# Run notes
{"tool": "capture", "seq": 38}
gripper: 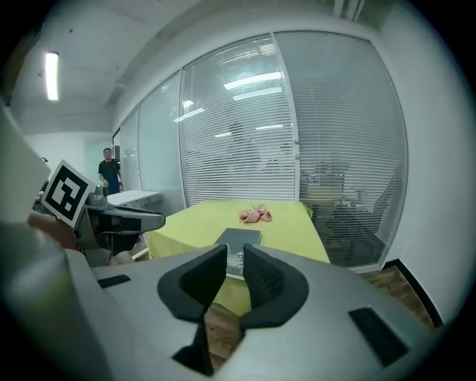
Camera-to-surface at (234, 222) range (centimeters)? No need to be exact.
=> The camera is 51 cm from the surface at (234, 222).
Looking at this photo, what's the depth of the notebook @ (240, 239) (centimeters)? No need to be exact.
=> It's roughly 36 cm from the lens.
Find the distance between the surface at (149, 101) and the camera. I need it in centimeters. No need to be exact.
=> Estimated at 113 cm.
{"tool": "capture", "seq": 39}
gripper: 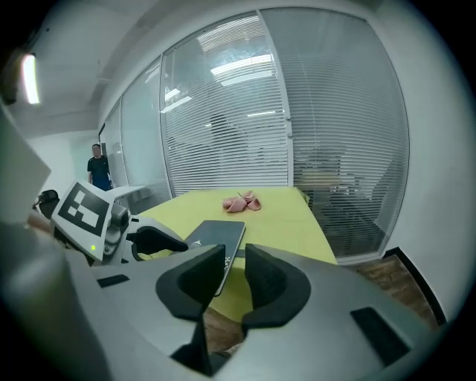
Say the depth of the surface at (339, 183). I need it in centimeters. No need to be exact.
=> It's about 58 cm away.
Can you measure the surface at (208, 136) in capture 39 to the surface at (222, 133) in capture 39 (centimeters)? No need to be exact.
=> Estimated: 11 cm.
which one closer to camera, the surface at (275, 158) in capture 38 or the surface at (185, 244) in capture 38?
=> The surface at (185, 244) in capture 38, I think.
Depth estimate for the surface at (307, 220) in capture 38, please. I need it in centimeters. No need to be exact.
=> Estimated at 46 cm.
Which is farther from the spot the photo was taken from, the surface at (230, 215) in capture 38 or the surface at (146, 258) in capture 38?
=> The surface at (146, 258) in capture 38 is the farther one.
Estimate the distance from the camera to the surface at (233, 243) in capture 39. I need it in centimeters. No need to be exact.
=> I'd estimate 24 cm.
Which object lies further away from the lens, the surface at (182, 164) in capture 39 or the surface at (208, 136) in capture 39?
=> the surface at (182, 164) in capture 39
